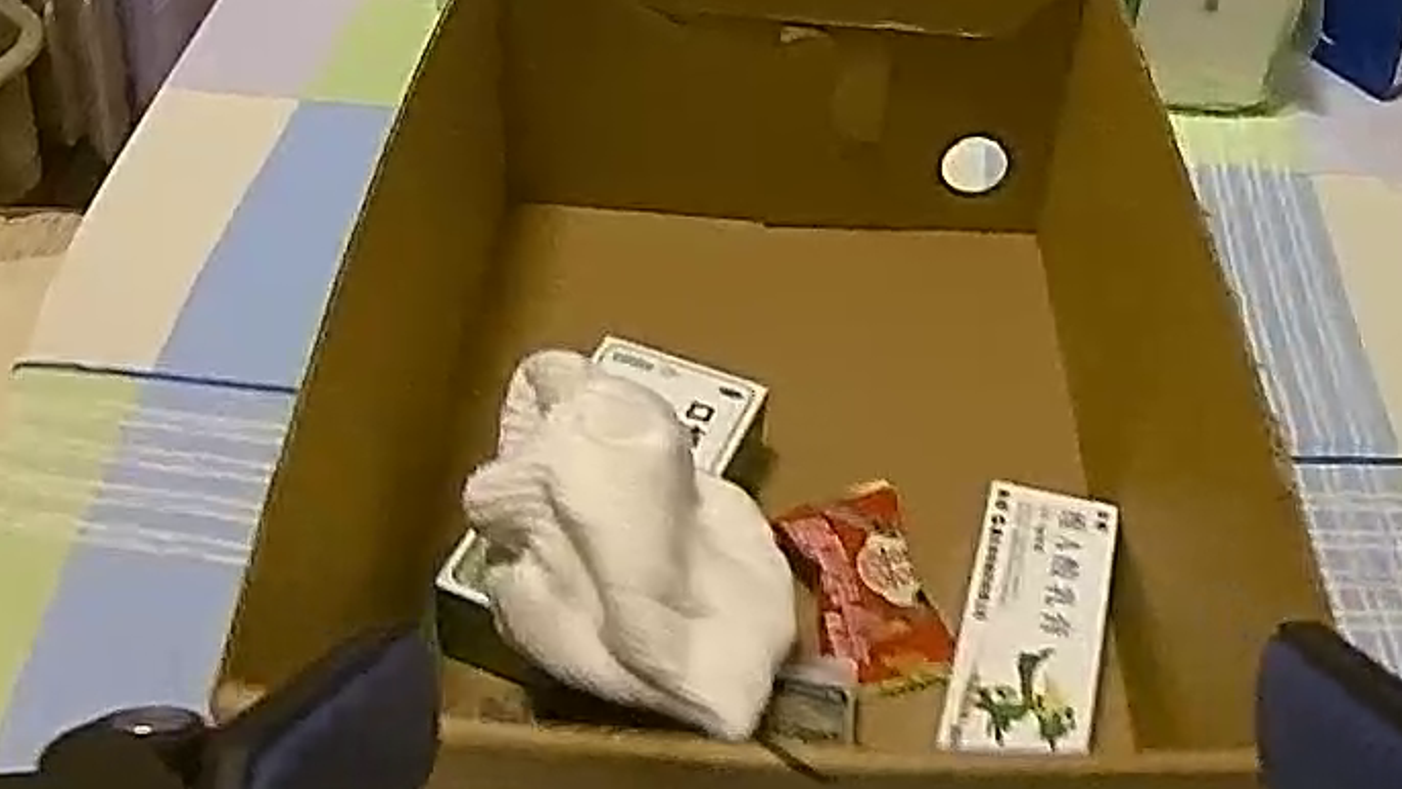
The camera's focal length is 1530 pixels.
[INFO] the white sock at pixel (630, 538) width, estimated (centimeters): 9.1
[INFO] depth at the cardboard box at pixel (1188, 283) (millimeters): 397
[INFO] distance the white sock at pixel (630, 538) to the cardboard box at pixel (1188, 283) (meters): 0.159
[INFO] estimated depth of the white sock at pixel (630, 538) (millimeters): 359
